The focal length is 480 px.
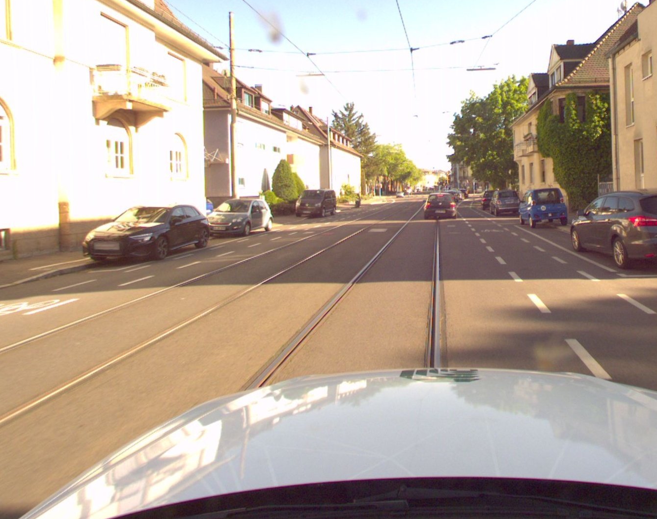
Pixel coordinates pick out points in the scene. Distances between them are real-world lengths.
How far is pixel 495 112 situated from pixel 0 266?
37.2m

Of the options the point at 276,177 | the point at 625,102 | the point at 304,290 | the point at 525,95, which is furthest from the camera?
the point at 525,95

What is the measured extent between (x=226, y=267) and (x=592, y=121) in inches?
828

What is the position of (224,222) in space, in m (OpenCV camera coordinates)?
(-3.84, -1.51, 19.91)

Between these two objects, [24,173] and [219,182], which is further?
[219,182]

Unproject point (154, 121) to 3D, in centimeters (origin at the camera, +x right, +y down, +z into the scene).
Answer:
(-663, -548, 2019)

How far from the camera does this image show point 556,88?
898 inches

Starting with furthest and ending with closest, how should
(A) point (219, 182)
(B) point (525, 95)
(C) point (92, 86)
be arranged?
(B) point (525, 95) → (A) point (219, 182) → (C) point (92, 86)

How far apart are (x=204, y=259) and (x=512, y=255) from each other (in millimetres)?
7887

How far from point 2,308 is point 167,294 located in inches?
98.0

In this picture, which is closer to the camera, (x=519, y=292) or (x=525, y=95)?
(x=519, y=292)

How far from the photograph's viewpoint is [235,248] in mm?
15672

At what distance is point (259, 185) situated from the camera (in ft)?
122

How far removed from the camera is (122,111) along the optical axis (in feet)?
59.5

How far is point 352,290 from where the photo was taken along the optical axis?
7.75 m

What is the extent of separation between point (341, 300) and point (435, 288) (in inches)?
60.5

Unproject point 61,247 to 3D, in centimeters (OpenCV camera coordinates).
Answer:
(-760, -52, 1628)

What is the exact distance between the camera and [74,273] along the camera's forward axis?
43.6 ft

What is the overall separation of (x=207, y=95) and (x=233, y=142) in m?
3.43

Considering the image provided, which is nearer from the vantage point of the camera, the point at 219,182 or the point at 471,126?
the point at 219,182

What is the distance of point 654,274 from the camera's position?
293 inches

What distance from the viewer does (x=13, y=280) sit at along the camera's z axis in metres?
12.2

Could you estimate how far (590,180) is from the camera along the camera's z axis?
23246 millimetres
